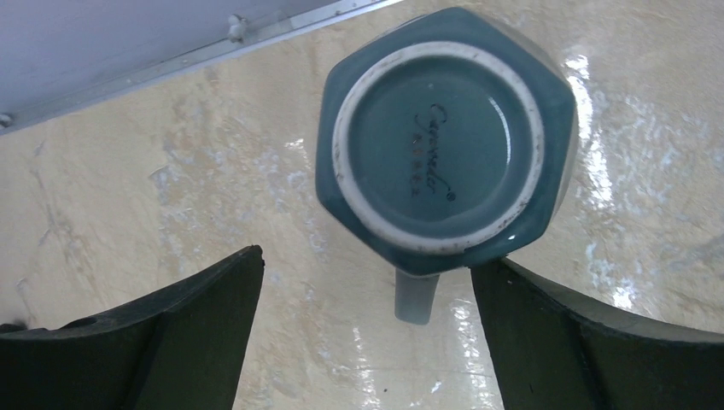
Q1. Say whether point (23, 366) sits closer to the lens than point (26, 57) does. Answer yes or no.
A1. Yes

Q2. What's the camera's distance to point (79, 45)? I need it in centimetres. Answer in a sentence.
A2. The estimated depth of point (79, 45) from the camera is 21.9 centimeters.

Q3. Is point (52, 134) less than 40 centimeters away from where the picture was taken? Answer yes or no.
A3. Yes

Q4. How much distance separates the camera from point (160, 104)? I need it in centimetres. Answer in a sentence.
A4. The depth of point (160, 104) is 22.4 centimeters.

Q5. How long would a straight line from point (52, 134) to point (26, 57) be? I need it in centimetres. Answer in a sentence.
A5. The vector from point (52, 134) to point (26, 57) has a length of 4.8 centimeters.

